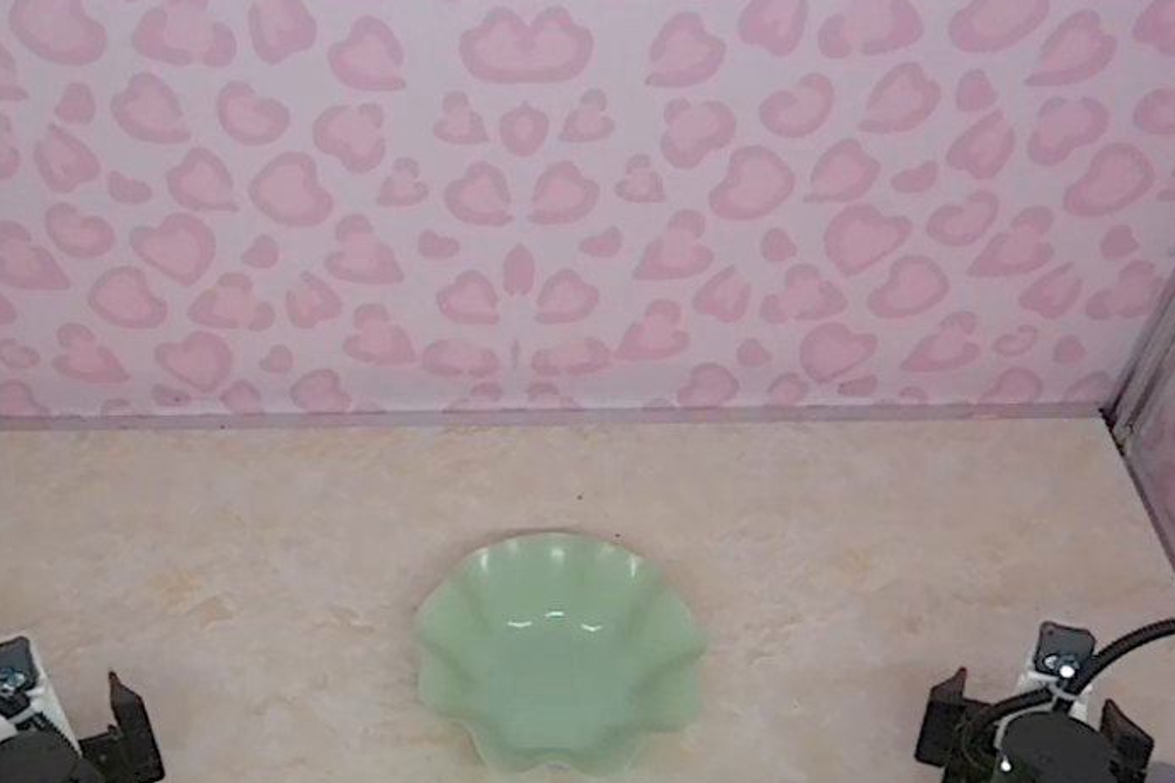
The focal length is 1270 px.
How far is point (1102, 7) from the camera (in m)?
0.957
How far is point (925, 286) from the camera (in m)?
1.155
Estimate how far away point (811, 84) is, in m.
1.008
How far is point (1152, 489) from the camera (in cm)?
123.4
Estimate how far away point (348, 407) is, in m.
1.265
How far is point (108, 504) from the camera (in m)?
1.192
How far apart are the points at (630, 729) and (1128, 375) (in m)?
0.632
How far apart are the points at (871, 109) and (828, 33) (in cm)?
7.9
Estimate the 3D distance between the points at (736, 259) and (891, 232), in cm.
13.4
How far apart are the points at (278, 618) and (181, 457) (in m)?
0.223
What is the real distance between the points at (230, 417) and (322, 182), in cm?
28.4
